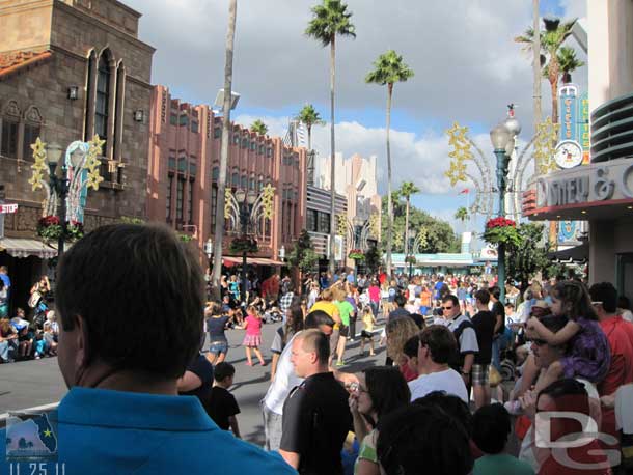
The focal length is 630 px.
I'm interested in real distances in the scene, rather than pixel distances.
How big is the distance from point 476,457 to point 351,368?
1124 centimetres

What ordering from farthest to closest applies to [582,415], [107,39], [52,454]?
[107,39] → [582,415] → [52,454]

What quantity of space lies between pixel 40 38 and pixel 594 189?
21.3 m

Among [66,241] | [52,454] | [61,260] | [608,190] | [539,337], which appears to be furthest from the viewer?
[66,241]

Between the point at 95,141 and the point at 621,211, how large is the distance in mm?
19230

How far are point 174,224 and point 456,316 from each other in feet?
82.1

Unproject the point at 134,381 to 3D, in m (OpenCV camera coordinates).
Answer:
(-0.40, 0.32, 1.40)

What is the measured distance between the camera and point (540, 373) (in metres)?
4.92

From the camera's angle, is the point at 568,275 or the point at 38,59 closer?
the point at 38,59

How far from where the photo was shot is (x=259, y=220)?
41.2 metres

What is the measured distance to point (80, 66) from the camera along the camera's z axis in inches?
1018

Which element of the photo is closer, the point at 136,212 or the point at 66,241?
the point at 66,241

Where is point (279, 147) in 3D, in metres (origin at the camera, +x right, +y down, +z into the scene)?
(-2.54, -6.20, 43.56)

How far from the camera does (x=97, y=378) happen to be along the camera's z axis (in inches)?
55.1

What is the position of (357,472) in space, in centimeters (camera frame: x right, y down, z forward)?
(20, 117, 314)

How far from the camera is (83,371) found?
142cm

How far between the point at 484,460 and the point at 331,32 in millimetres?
40383

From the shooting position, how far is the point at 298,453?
411cm

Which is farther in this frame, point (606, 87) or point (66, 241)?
point (66, 241)

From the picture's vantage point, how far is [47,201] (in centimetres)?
2302

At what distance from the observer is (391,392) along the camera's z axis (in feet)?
11.9

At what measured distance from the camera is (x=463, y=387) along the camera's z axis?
4848mm

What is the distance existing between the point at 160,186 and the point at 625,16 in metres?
22.3
